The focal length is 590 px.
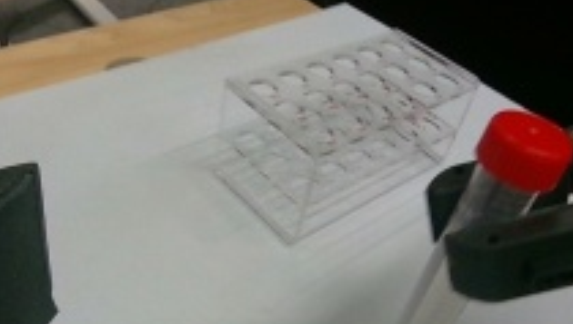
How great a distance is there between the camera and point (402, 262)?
1.185ft

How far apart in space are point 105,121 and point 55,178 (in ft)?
0.216

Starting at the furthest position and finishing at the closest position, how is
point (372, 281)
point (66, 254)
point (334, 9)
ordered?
point (334, 9), point (372, 281), point (66, 254)

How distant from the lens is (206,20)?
597mm

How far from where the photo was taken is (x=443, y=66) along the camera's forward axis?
15.73 inches

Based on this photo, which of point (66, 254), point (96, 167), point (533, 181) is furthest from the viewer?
point (96, 167)

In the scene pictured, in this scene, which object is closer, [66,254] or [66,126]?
[66,254]

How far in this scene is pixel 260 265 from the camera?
34.0 cm

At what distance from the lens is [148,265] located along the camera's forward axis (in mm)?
325

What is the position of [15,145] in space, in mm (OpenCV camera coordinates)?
(-177, -11, 378)

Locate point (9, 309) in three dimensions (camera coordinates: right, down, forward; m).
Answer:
(-0.038, 0.020, 0.078)

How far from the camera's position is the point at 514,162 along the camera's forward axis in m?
0.142

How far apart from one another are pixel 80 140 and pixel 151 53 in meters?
0.162

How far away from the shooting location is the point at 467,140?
0.475m

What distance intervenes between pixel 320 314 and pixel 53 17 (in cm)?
164.4

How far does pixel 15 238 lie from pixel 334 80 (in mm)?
310

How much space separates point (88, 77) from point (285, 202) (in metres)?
0.190

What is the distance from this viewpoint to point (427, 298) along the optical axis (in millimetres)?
175

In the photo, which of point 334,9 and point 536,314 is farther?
point 334,9

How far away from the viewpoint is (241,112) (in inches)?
17.48

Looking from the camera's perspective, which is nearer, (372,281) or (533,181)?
(533,181)

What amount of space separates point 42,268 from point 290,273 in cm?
26.0

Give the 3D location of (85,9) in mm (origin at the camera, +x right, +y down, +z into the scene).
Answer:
(-595, -452, 1734)
